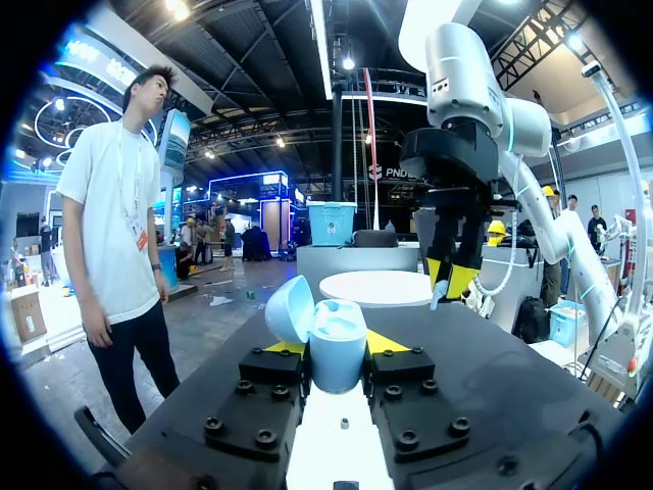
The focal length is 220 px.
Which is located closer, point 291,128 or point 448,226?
point 448,226

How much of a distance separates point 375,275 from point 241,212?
5.635 m

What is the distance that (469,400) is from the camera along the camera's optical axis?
0.206 metres

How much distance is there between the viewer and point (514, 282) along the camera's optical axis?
142.2cm

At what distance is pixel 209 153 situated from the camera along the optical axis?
505.3cm

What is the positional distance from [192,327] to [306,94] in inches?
177.84

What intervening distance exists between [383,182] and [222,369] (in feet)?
18.120

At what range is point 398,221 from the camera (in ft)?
18.217

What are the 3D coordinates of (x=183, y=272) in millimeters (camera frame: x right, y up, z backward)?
(-3055, -441, -3483)

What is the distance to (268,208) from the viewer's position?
5742mm

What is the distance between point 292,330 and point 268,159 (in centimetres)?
663.0

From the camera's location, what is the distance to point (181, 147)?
238.5 centimetres

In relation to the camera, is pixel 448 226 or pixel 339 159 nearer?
pixel 448 226

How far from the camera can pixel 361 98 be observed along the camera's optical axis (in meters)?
2.688

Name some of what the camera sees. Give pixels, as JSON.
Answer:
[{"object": "case", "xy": [329, 333]}]

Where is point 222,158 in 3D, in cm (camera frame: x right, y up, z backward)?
(-353.3, 283.9, -559.6)

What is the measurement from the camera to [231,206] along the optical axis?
5.778m
